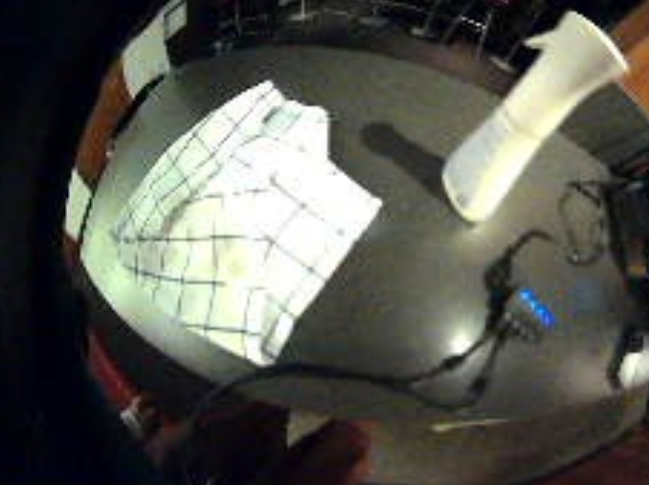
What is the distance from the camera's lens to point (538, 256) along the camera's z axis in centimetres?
21.7

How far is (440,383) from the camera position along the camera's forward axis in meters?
0.21

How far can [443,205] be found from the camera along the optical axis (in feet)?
0.88

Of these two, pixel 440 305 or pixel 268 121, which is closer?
pixel 440 305

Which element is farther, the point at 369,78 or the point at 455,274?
the point at 369,78

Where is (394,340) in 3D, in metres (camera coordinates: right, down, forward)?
(0.078, 0.118, 0.236)

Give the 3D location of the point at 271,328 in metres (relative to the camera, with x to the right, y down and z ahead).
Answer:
(-0.068, 0.100, 0.256)

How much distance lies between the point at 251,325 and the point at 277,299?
0.05m

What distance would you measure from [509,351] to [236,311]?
1.185ft

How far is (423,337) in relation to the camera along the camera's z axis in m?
0.23

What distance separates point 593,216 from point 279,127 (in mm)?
604

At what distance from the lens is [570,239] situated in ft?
0.68

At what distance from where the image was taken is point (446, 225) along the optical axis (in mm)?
260

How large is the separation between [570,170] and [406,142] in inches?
14.46

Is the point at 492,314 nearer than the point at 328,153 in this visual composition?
Yes

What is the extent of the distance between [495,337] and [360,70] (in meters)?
0.54

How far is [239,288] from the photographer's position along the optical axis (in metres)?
0.27

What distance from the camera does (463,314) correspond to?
225mm

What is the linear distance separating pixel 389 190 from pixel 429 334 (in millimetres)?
199

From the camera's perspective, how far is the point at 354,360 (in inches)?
9.43

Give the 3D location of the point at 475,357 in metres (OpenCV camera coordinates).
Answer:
(0.177, 0.148, 0.204)
